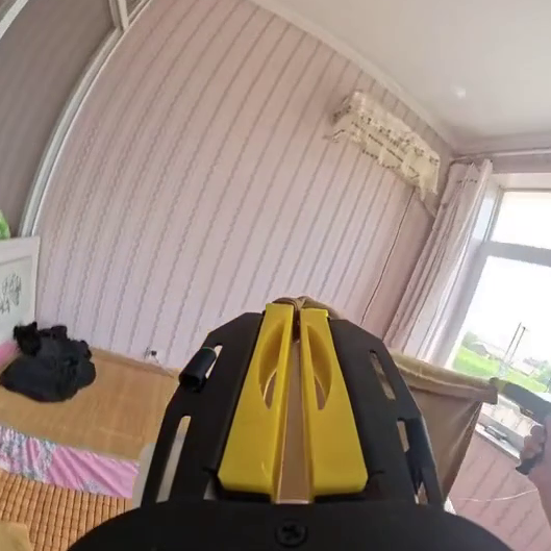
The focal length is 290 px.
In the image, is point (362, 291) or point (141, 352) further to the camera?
point (362, 291)

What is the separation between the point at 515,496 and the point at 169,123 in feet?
11.247

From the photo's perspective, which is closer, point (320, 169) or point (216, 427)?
point (216, 427)

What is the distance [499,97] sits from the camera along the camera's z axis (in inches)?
64.36

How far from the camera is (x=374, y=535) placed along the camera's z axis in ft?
0.129

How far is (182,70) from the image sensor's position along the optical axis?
1.712 m

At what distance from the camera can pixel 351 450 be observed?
0.203 feet

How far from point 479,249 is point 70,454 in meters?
3.289

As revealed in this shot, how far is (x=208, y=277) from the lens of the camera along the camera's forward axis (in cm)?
210.7

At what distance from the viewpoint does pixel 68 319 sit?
5.873 ft

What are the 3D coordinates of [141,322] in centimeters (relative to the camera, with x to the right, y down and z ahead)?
(-97.6, 32.2, 199.2)

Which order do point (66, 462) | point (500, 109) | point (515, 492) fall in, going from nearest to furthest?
point (66, 462) → point (515, 492) → point (500, 109)

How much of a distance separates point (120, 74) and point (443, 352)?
134.96 inches

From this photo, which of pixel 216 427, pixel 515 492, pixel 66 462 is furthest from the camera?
pixel 515 492

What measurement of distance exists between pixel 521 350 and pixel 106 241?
3.141m

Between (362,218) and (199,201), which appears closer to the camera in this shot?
(199,201)

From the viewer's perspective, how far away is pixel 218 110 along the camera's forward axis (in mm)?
1874

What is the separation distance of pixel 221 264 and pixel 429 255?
1.874m

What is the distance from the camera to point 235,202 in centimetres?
206.4

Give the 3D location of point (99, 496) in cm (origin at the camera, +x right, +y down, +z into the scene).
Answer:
(-61.1, 71.0, 70.5)

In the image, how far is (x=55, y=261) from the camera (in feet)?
5.578

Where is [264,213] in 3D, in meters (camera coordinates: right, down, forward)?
(-0.087, -0.459, 2.143)

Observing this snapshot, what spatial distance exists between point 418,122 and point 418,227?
1.031 meters
